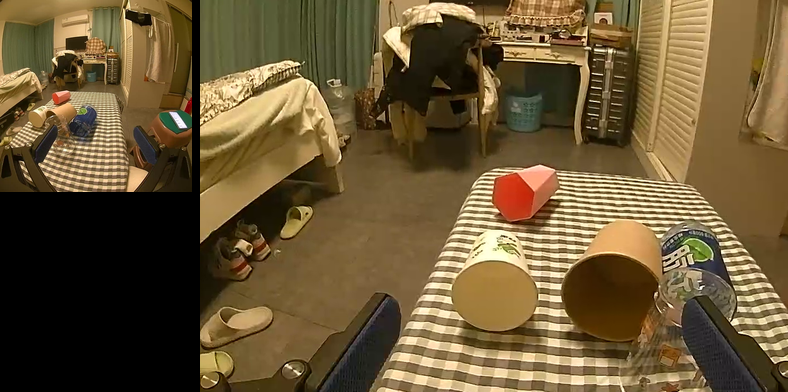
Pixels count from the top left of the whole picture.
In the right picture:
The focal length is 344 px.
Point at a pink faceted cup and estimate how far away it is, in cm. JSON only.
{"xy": [524, 190], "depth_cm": 42.9}
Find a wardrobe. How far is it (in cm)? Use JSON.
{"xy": [686, 41], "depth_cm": 144.1}
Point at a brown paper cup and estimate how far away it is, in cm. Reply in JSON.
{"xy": [611, 281], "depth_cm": 32.9}
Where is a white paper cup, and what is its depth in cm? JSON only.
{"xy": [493, 282], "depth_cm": 26.5}
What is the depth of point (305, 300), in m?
0.882
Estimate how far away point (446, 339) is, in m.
0.266
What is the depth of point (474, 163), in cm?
199.7
